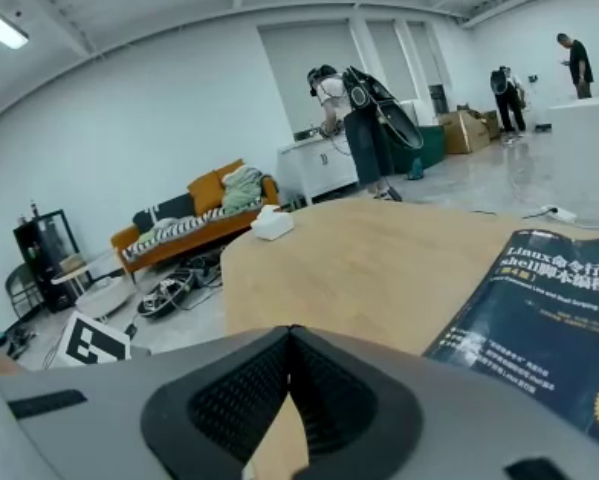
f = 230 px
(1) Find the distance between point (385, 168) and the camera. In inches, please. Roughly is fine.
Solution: Estimated at 69 inches.
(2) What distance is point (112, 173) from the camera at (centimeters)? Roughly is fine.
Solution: Close to 216 centimeters.
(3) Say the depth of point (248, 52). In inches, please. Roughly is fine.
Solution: I'd say 89 inches.
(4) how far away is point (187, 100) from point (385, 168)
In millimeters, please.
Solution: About 2305 millimeters.
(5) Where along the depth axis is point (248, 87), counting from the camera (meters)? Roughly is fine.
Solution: The depth is 2.40 meters.
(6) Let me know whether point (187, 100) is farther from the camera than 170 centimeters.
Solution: Yes
